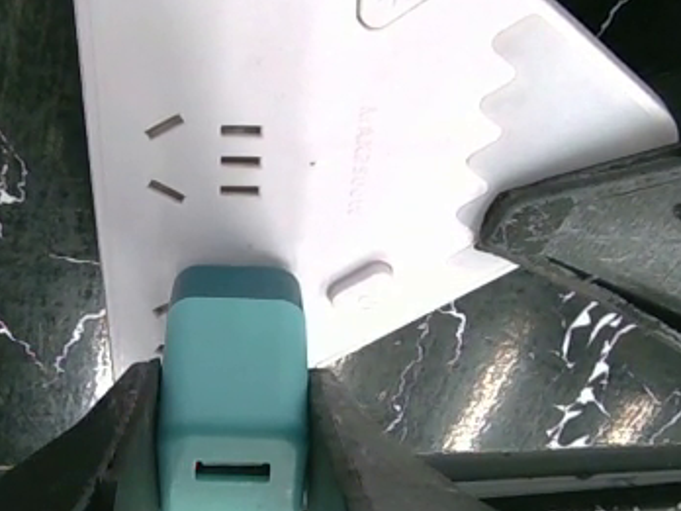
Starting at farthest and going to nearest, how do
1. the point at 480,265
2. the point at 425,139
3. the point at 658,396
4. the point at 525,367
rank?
1. the point at 658,396
2. the point at 525,367
3. the point at 480,265
4. the point at 425,139

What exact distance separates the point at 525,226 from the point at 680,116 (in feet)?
0.15

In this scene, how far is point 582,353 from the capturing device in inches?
11.19

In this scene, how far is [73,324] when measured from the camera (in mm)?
201

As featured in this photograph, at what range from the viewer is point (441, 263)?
169mm

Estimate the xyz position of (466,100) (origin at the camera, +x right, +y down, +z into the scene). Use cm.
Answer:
(2.3, -2.9, 14.6)

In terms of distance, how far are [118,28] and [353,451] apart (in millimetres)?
79

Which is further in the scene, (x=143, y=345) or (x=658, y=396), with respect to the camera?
(x=658, y=396)

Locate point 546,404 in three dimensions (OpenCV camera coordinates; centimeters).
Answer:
(7.7, 5.6, 29.6)

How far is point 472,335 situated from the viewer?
259 millimetres

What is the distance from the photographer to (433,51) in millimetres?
139

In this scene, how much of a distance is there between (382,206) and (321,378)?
0.04 meters

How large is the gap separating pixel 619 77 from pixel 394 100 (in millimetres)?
42

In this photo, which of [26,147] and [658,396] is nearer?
[26,147]

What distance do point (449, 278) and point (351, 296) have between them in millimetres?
23

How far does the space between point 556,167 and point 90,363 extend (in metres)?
0.13

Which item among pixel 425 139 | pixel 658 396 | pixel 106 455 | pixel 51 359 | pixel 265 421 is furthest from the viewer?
pixel 658 396

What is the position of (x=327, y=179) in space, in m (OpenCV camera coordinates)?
(-0.003, -0.015, 0.149)

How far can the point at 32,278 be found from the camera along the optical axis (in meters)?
0.19

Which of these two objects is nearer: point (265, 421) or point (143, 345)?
point (265, 421)

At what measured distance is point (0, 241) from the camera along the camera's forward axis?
0.18 metres

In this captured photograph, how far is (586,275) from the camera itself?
0.534 ft

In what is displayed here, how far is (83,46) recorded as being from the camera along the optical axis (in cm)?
12.7
